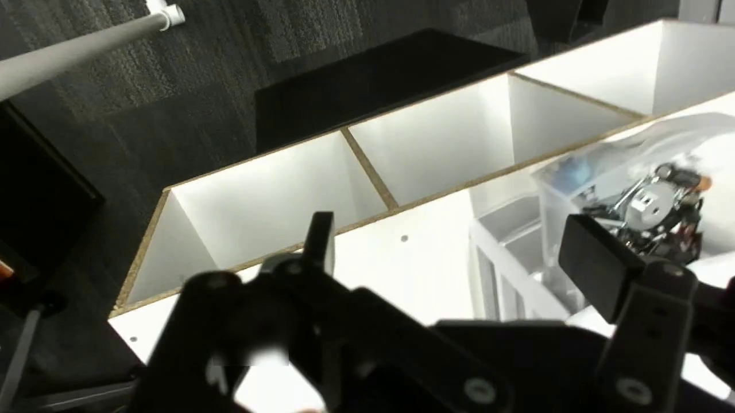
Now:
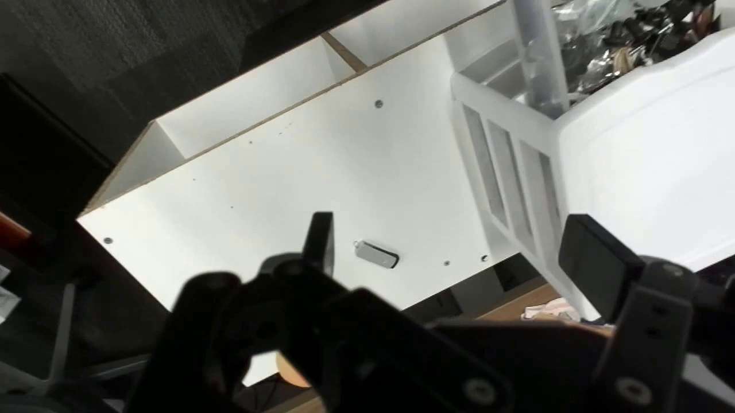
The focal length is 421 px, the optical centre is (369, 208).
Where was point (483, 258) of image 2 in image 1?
hidden
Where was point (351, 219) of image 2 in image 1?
hidden
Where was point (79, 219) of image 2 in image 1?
[109, 320]
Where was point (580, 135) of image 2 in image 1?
hidden
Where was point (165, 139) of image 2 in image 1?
[177, 208]
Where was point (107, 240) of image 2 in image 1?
[132, 338]
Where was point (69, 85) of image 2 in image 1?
[70, 115]
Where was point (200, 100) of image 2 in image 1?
[217, 174]
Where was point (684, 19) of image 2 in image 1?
[673, 229]
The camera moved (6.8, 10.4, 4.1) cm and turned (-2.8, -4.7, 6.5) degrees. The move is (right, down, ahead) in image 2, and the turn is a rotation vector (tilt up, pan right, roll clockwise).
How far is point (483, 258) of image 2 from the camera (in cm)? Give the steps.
Match in image 1: hidden, so can't triangulate
Depth ≈ 53.2 cm
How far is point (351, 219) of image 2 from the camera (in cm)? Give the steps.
Match in image 1: hidden, so can't triangulate
Depth ≈ 46.0 cm
